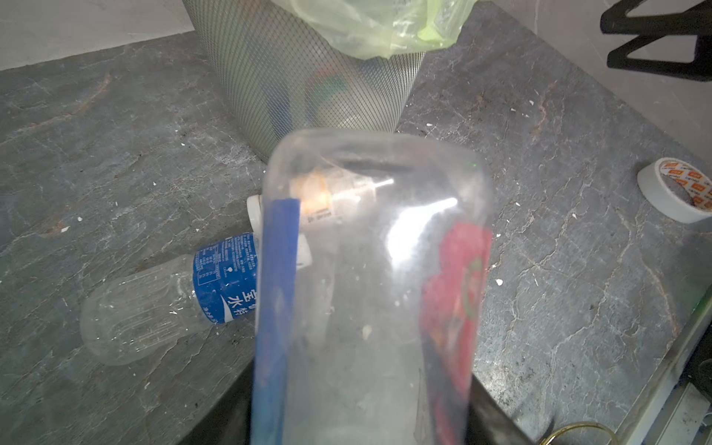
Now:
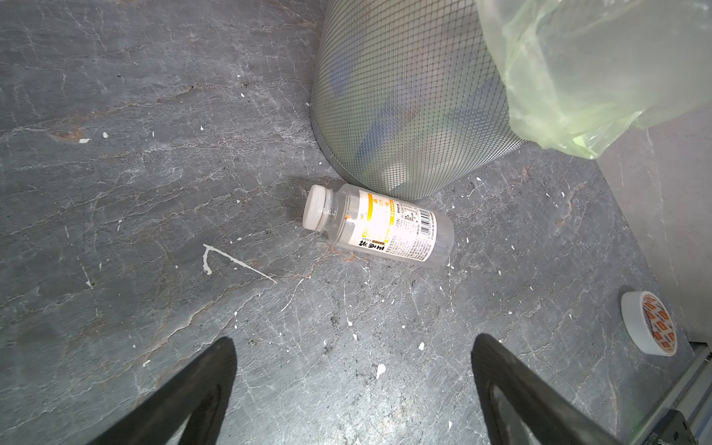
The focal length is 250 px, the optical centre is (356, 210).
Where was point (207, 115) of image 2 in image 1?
[156, 172]
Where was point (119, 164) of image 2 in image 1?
[94, 236]
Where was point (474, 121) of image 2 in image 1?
[326, 66]
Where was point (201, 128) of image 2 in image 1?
[154, 184]
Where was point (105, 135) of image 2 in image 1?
[79, 219]
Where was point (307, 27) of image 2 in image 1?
hidden
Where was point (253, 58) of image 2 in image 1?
[185, 112]
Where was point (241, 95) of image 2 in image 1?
[182, 144]
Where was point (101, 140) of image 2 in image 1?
[77, 224]
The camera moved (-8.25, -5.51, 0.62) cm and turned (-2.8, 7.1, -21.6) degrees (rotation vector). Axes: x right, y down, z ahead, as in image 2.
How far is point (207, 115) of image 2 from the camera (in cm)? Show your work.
Same point in image 1: (156, 172)
Lens distortion: small
With the camera's turn undone = (156, 172) rotated by (2.8, -7.1, 21.6) degrees = (132, 68)
Disparity in x = 132 - 207 = -75 px
Pixels from centre = 132 - 356 = -224 px
Depth = (focal length * move right - pixels from centre * move ahead) / disparity = (250 * (-8.25) - (-224) * 0.62) / (-75) = (-2062.5 - (-138.88)) / (-75) = -1923.62 / (-75) = 25.6 cm
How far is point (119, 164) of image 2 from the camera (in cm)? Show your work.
Same point in image 1: (94, 236)
Lens distortion: small
With the camera's turn undone = (94, 236) rotated by (2.8, -7.1, 21.6) degrees = (31, 106)
Disparity in x = 31 - 119 = -88 px
Pixels from centre = 31 - 356 = -325 px
Depth = (focal length * move right - pixels from centre * move ahead) / disparity = (250 * (-8.25) - (-325) * 0.62) / (-88) = (-2062.5 - (-201.5)) / (-88) = -1861 / (-88) = 21.1 cm
